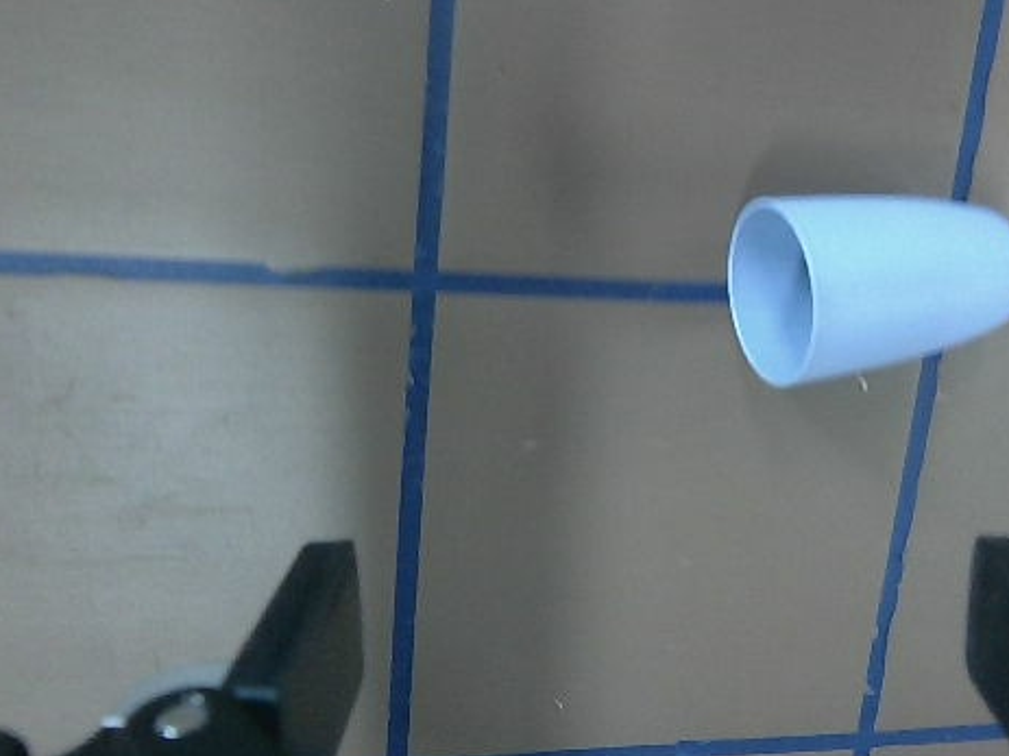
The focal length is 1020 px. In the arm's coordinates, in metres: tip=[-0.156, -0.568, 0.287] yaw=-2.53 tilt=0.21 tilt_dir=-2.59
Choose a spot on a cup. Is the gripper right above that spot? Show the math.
Cup: pixel (844, 286)
Spot straight below the gripper: (491, 269)
Offset right in the image ≈ 0.130 m
Offset up in the image ≈ -0.002 m
Image right, in the arm's axes = (cos(yaw), sin(yaw)) = (cos(-2.53), sin(-2.53)) = (-0.819, -0.574)
Image up, in the arm's axes = (-sin(yaw), cos(yaw)) = (0.574, -0.819)
Move = offset right × image right + offset up × image up = 0.130 × (-0.819, -0.574) + (-0.002) × (0.574, -0.819) = (-0.108, -0.073) m
Target = tip + move = (-0.156, -0.568) + (-0.108, -0.073) = (-0.264, -0.641) m
Distance to move = √((-0.108)² + (-0.073)²) = 0.130 m
Lined up (within 0.02 m)? 0.130 ≥ 0.02, so no
